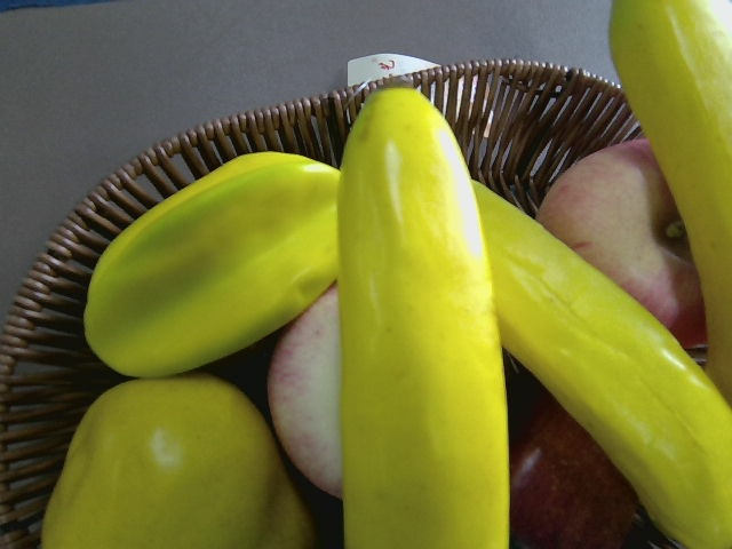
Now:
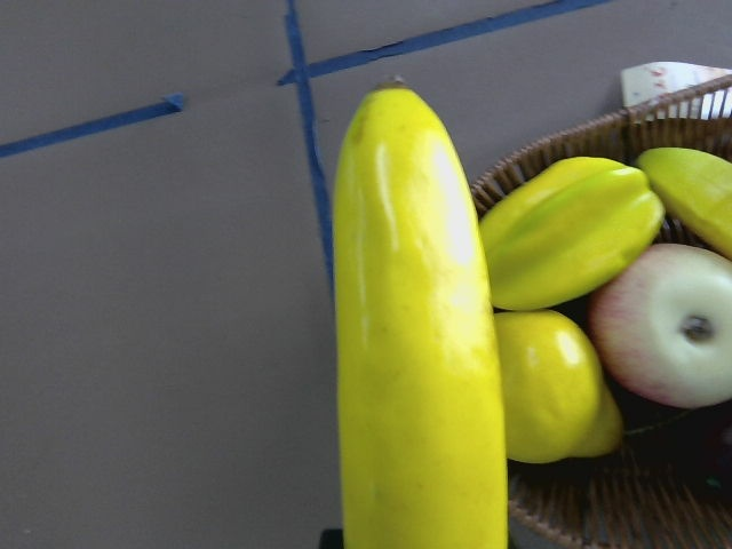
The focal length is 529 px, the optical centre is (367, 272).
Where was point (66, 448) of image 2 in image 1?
out of view
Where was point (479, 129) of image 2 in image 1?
[160, 115]
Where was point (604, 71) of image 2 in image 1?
[326, 58]
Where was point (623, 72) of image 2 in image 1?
[349, 62]
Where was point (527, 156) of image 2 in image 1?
[193, 143]
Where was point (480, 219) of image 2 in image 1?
[122, 233]
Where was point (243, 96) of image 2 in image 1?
out of view
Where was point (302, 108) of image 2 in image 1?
out of view
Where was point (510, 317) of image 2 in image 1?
[129, 389]
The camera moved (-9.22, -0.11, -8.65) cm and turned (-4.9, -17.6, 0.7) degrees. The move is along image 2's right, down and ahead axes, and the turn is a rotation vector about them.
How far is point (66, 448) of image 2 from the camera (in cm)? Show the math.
Same point in image 1: out of view, so can't triangulate
Estimated depth ≈ 37.4 cm
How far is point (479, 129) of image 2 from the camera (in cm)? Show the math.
Same point in image 1: (160, 115)
Lens distortion: small
Without the rotation = (160, 115) rotated by (4.9, 17.6, -0.7) degrees = (327, 78)
Disparity in x = 327 − 479 = -152 px
Pixels from centre = 327 − 367 = -40 px
Depth = (focal length × move right − pixels from centre × move ahead) / disparity = (529 × (-9.22) − (-40) × (-8.65)) / (-152) = (-4877.38 − 346) / (-152) = -5223.38 / (-152) = 34.4 cm
